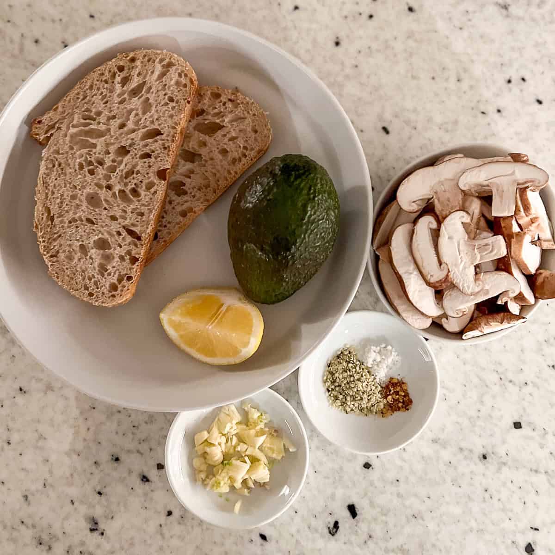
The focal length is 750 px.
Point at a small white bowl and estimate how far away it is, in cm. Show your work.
Location: (258, 496)
Edges: (167, 479), (307, 457)
Size in pixels = √((307 − 167)² + (479 − 457)²) = 142 px
Actual size ≈ 9.6 cm
Depth = focal length × actual size ÷ size in pixels = 750 × 9.6 ÷ 142 = 50.7 cm
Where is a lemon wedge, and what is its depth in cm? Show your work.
Location: (214, 325)
Edges: (160, 314), (261, 335)
Size in pixels = √((261 − 160)² + (335 − 314)²) = 103 px
Actual size ≈ 6.4 cm
Depth = focal length × actual size ÷ size in pixels = 750 × 6.4 ÷ 103 = 46.6 cm
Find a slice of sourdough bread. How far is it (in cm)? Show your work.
Location: (108, 172)
Edges: (75, 294), (144, 50)
Size in pixels = √((144 − 75)² + (294 − 50)²) = 254 px
Actual size ≈ 15.7 cm
Depth = focal length × actual size ÷ size in pixels = 750 × 15.7 ÷ 254 = 46.4 cm
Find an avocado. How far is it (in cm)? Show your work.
Location: (282, 226)
Edges: (258, 302), (304, 156)
Size in pixels = √((304 − 258)² + (302 − 156)²) = 153 px
Actual size ≈ 8.7 cm
Depth = focal length × actual size ÷ size in pixels = 750 × 8.7 ÷ 153 = 42.6 cm
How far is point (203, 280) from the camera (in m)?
0.48
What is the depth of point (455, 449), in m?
0.53
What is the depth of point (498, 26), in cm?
51.0
